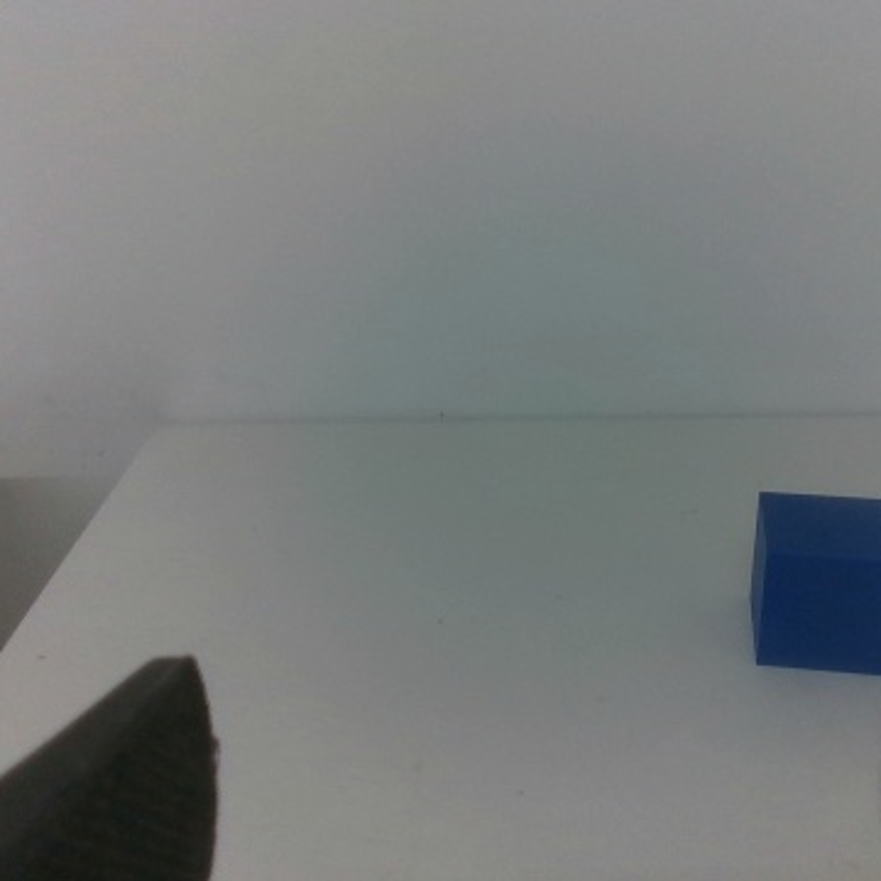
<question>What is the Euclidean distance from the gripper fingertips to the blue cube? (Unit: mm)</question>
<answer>approximately 307 mm</answer>
